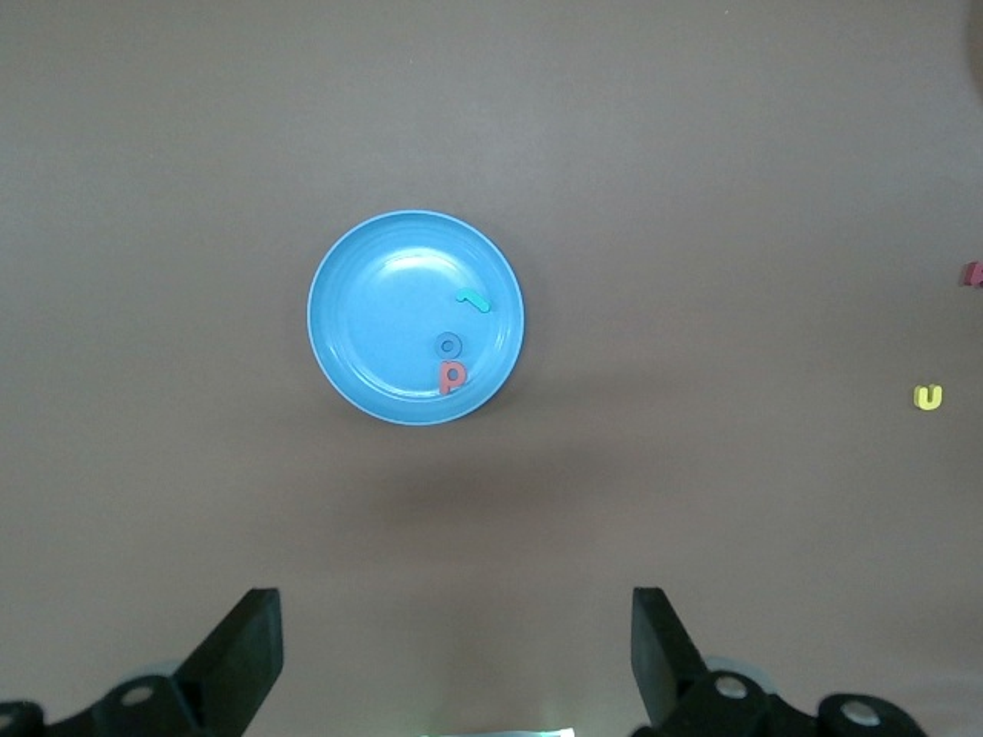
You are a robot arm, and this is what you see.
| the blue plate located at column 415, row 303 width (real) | 19.6 centimetres |
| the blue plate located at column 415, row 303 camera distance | 56.1 centimetres |
